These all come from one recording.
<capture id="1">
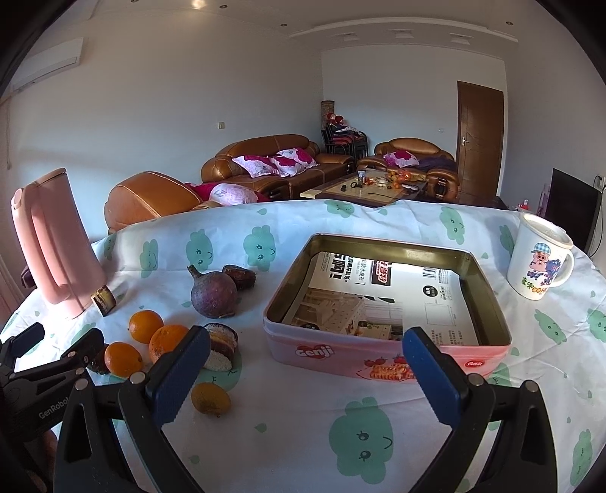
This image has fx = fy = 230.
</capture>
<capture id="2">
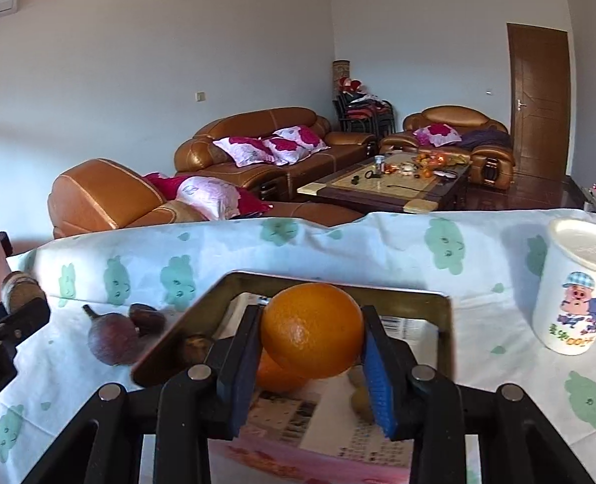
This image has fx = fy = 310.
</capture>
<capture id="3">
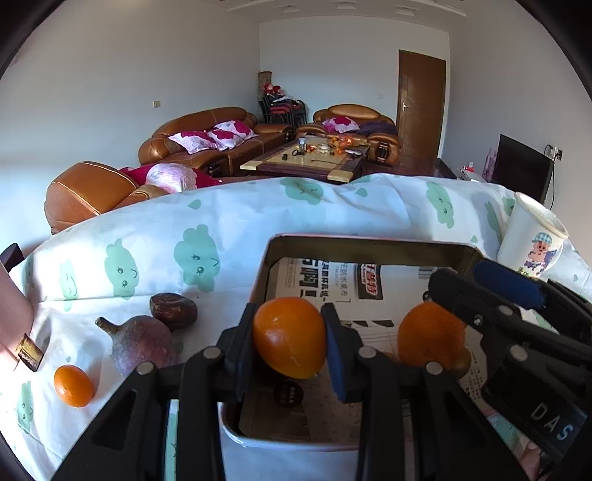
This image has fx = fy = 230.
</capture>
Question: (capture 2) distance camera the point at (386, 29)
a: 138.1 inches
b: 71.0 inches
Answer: a

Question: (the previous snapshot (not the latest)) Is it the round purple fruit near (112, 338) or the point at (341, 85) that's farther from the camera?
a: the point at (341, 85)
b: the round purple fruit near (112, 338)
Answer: a

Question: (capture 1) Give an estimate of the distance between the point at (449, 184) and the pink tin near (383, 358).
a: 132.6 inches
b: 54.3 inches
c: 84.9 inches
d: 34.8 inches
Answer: a

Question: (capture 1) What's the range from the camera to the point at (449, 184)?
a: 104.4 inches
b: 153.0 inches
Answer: a

